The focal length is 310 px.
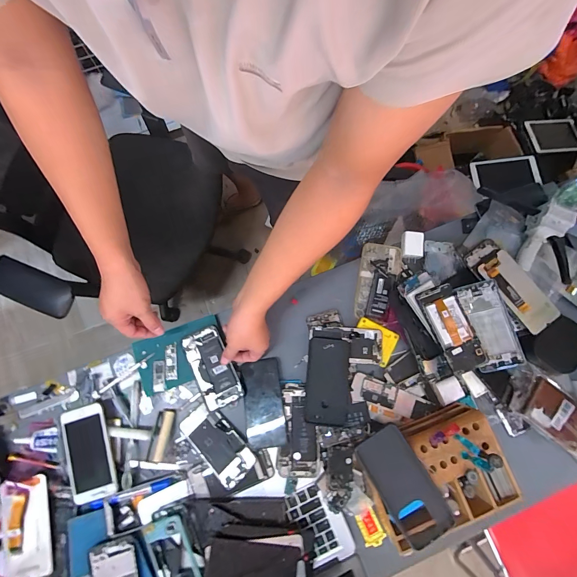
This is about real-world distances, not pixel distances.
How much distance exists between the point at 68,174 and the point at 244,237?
3.200ft

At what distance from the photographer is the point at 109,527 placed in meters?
0.519

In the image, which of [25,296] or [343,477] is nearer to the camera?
[343,477]

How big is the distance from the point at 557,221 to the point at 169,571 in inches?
36.68

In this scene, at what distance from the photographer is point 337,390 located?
57.4 cm

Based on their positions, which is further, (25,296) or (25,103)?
(25,296)

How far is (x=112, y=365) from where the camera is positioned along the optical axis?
587 mm

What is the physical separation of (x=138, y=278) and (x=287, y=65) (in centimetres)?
37.7

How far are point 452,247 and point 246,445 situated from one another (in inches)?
21.88

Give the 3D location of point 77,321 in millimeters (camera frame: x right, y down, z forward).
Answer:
(-900, 141, 1308)

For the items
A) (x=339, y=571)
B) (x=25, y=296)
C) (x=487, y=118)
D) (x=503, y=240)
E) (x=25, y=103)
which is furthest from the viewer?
(x=487, y=118)

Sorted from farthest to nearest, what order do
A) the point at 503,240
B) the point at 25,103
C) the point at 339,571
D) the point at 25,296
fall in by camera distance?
the point at 25,296 → the point at 503,240 → the point at 339,571 → the point at 25,103

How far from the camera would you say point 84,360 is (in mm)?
1277

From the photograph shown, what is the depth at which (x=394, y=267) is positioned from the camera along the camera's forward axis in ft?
2.053

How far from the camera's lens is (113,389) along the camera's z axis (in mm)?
574

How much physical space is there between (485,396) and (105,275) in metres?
0.688

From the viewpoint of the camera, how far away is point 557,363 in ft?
1.788

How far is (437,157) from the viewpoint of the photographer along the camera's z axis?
1271mm

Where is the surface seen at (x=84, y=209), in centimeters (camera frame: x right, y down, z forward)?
(-27.2, -10.5, 40.9)

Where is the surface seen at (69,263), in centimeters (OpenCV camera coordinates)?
(-68.5, -7.7, 96.0)

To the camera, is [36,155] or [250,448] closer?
[36,155]

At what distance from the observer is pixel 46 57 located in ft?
1.071

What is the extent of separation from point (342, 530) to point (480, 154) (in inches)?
57.47
